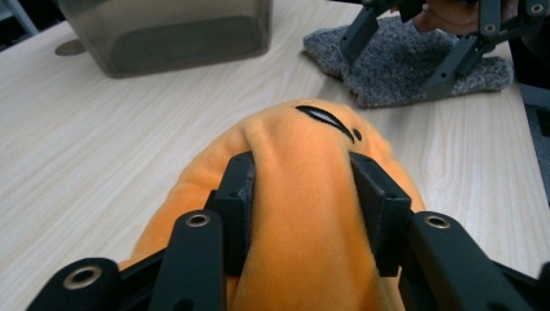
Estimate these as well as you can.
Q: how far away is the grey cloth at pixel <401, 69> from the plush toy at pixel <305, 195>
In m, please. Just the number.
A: 0.243
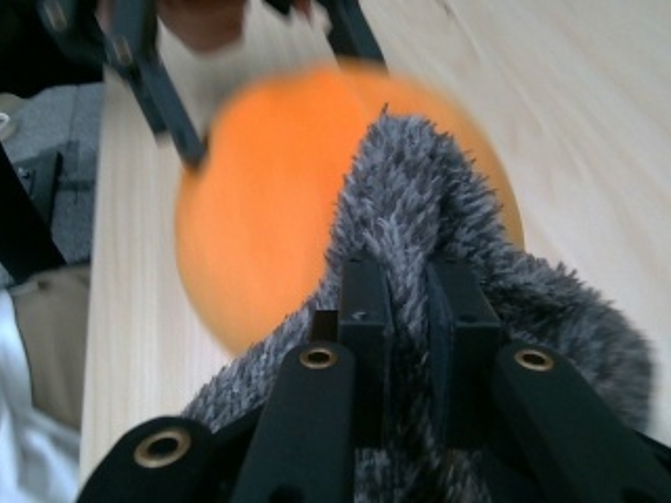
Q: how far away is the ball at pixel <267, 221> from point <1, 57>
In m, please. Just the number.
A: 0.318
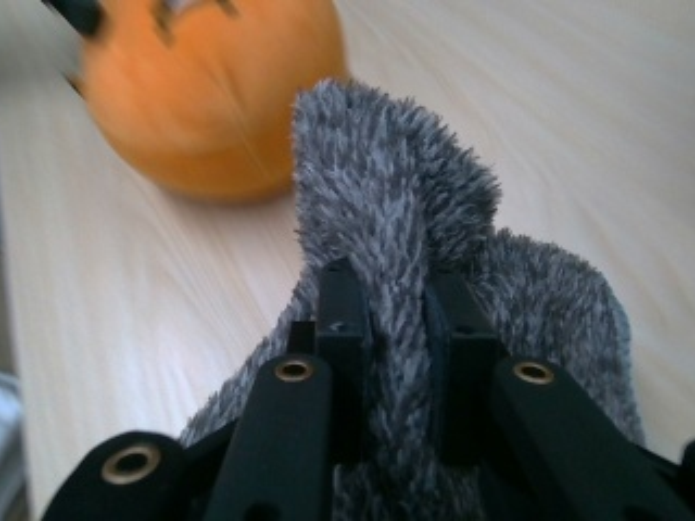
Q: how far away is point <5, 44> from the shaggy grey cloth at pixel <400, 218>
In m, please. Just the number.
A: 0.442
